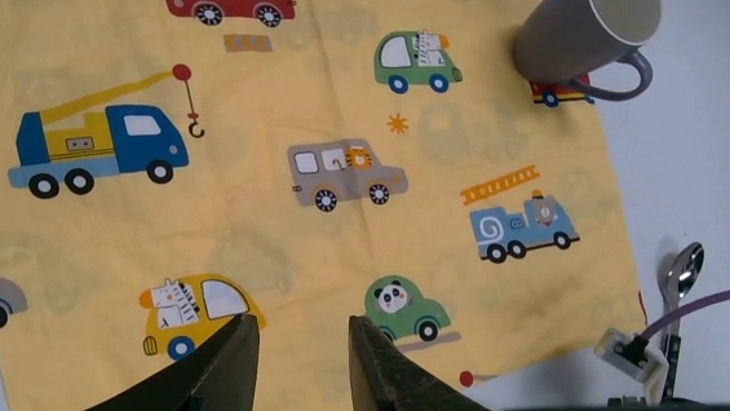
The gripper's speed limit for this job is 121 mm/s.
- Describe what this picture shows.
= A gripper's dark fingers point over a yellow cloth printed with cartoon vehicles, with a grey mug at the top right and a metal spoon on the white surface to the right.
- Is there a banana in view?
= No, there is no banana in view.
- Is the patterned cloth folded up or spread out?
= Spread out
- With respect to the TCP, which is closer, the placemat at <292, 122> or the mug at <582, 18>?
= placemat
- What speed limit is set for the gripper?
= The gripper's speed limit is 121 mm/s.
